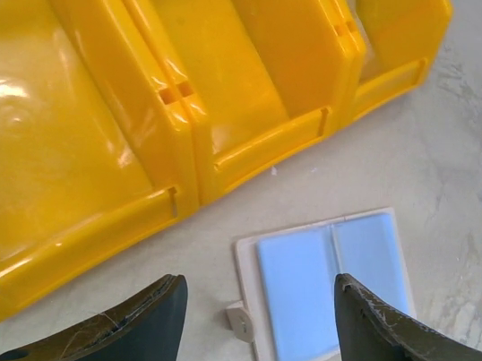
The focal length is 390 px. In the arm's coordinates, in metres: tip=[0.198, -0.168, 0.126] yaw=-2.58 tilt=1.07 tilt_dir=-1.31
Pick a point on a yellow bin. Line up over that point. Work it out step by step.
Yellow bin: at (92, 112)
Going straight down, the gripper lands at: (178, 282)
Error right in the picture ≈ -0.059 m
Error up in the picture ≈ 0.101 m
Picture right, in the arm's axes = (cos(yaw), sin(yaw)) = (cos(-2.58), sin(-2.58)) = (-0.846, -0.533)
Picture up, in the arm's axes = (-sin(yaw), cos(yaw)) = (0.533, -0.846)
Move = error right · picture right + error up · picture up = -0.059 · (-0.846, -0.533) + 0.101 · (0.533, -0.846) = (0.104, -0.054) m
New position = tip + move = (0.198, -0.168) + (0.104, -0.054) = (0.302, -0.222) m
Distance to move = √(0.104² + (-0.054)²) = 0.117 m
Lined up before moving (within 0.02 m)? 0.117 ≥ 0.02, so no
